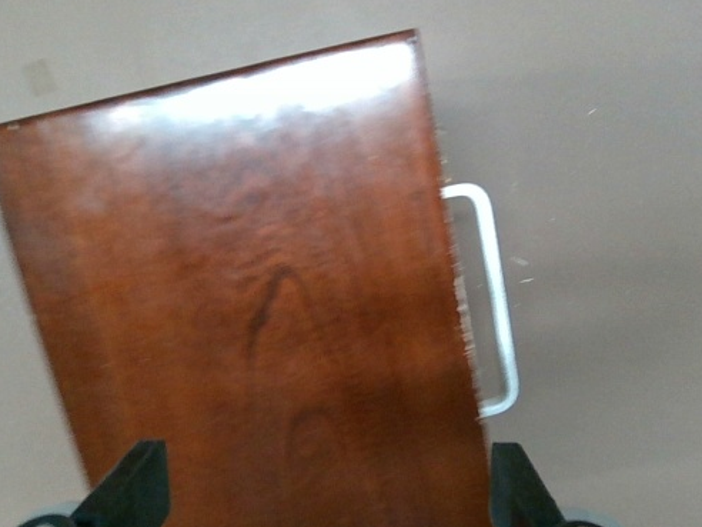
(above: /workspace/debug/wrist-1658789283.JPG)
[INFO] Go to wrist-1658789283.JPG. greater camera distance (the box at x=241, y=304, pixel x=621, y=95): pixel x=621, y=95
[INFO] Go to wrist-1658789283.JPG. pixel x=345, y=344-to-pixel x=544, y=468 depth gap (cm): 23.8
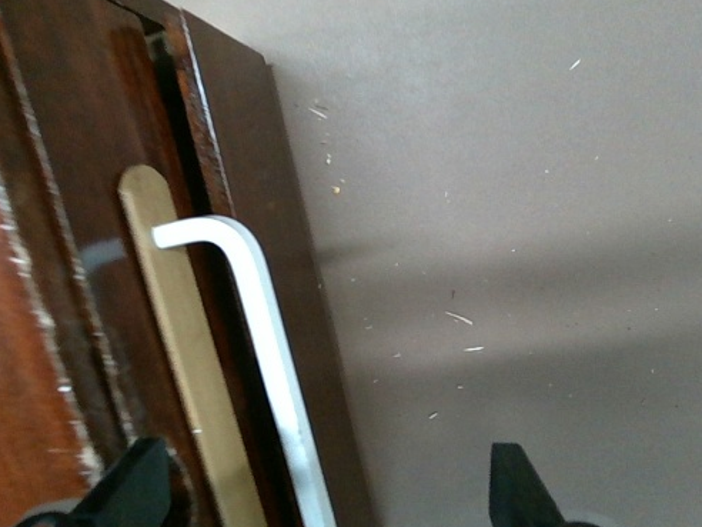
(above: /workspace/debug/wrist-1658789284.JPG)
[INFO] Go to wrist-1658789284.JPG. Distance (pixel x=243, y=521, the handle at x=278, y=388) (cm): 5.0
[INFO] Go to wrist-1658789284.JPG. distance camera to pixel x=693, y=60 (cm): 28.8
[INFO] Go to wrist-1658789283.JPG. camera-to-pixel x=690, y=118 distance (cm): 51.8
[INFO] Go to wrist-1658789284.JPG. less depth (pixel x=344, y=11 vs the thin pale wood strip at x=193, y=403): thin pale wood strip at x=193, y=403
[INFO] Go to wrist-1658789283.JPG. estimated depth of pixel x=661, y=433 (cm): 56.7
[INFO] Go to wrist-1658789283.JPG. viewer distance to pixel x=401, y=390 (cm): 34.0
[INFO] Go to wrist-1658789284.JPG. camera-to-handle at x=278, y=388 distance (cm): 18.5
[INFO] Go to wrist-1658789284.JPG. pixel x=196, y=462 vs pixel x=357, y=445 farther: pixel x=357, y=445
